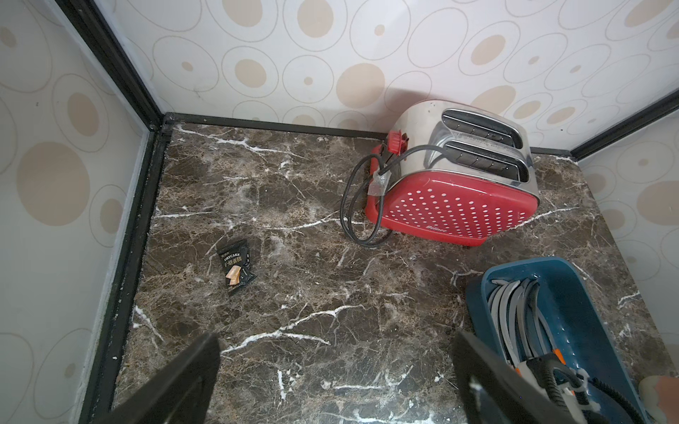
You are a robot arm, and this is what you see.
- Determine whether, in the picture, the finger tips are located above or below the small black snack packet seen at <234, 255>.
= below
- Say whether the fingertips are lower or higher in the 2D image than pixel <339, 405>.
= higher
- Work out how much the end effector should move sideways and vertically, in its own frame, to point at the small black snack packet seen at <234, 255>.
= 176 millimeters left / 161 millimeters down
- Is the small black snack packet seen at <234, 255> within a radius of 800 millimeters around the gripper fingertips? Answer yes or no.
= yes
